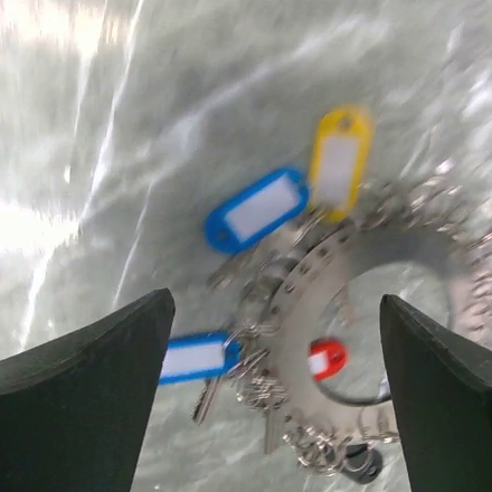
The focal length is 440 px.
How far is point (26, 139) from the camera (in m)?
0.15
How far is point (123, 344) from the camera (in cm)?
10.7
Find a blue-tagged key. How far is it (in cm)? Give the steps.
Pixel: (276, 199)
Edge pixels: (209, 243), (305, 178)
Size in the image = √((305 - 209)² + (243 - 178)²) = 116 px
Physical size ≈ 5.0 cm
Depth = focal length · physical size / size in the image = 440 · 5.0 / 116 = 19.0 cm
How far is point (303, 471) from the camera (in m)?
0.26
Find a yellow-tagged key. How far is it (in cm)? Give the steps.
Pixel: (346, 130)
Edge pixels: (327, 207), (351, 106)
Size in the image = √((351 - 327)² + (207 - 106)²) = 104 px
Physical size ≈ 4.4 cm
Depth = focal length · physical size / size in the image = 440 · 4.4 / 104 = 18.6 cm
